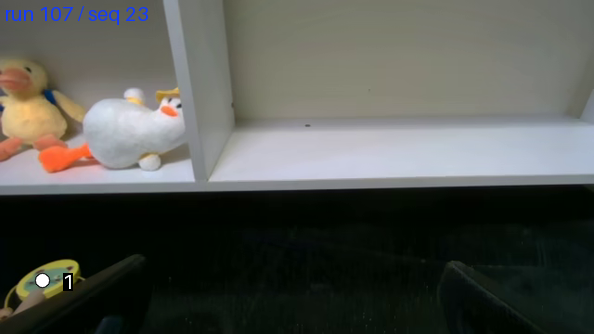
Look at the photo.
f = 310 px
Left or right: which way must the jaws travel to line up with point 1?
Left
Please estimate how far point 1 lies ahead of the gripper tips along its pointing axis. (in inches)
About 5.2 inches
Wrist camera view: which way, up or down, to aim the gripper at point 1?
Down
